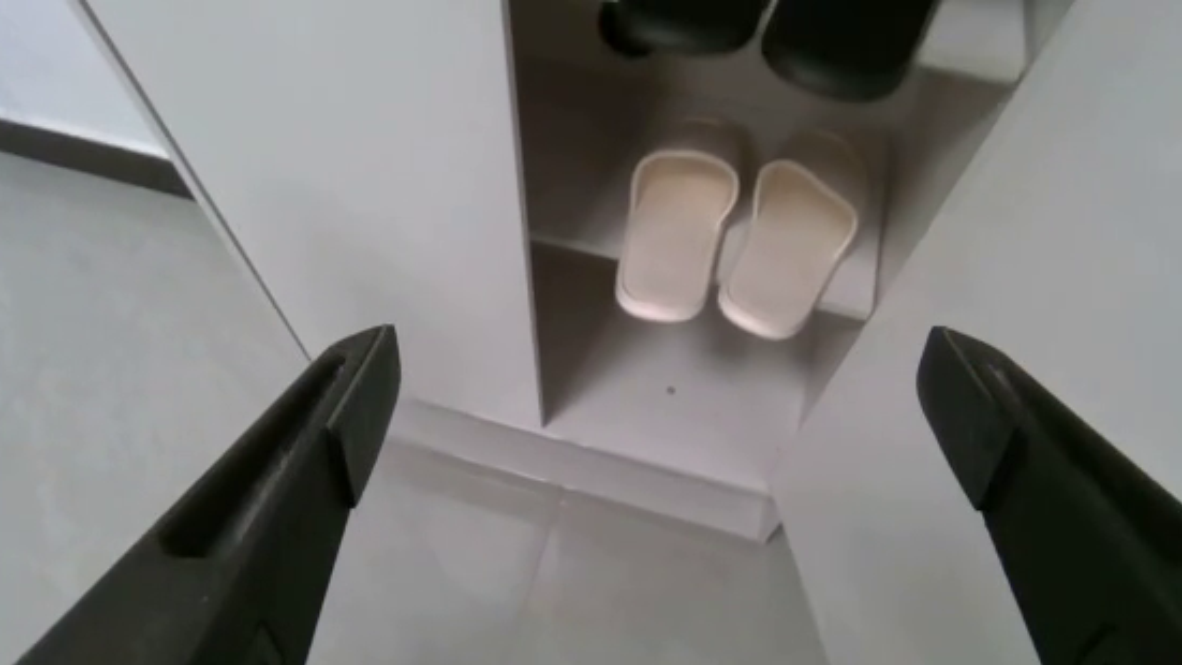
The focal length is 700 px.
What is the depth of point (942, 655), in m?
0.479
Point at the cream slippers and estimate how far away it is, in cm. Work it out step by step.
Position in the image: (672, 237)
Endpoints: (631, 212), (724, 227)
Size in the image = √((724 − 631)² + (227 − 212)²) = 94 px
Actual size ≈ 8.6 cm
Depth = focal length × actual size / size in the image = 700 × 8.6 / 94 = 64.0 cm
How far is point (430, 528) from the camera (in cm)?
91.4
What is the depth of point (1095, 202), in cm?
31.3
